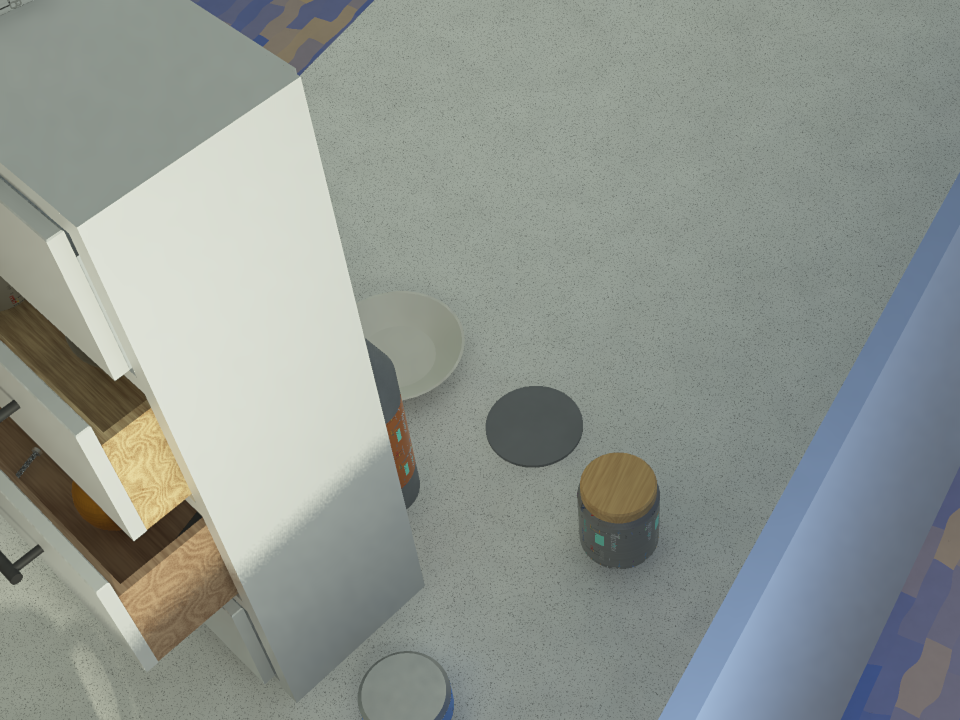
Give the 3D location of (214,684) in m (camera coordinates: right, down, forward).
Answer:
(-0.250, 0.306, 1.268)

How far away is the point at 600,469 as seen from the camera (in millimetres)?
1262

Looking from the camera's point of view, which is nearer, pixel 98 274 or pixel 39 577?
pixel 98 274

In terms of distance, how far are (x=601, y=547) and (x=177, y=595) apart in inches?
16.25

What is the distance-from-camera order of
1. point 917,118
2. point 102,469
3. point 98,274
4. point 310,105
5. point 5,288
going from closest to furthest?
point 98,274, point 102,469, point 5,288, point 917,118, point 310,105

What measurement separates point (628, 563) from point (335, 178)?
65.9 centimetres

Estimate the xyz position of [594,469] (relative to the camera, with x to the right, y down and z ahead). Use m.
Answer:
(0.108, 0.103, 1.263)

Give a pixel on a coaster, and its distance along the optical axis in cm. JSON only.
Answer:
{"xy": [534, 426], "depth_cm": 141.5}

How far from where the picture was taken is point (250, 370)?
0.934 meters

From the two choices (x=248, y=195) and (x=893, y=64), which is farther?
(x=893, y=64)

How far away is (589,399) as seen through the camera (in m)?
1.436

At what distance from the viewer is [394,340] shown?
4.937 ft

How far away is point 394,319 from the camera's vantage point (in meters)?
1.519

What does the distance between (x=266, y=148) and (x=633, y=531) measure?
579 mm

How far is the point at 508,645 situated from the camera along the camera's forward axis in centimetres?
126.7

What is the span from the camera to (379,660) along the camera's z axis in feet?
4.047

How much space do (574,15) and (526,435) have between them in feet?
2.307

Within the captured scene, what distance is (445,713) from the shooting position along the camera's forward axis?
1.198 m
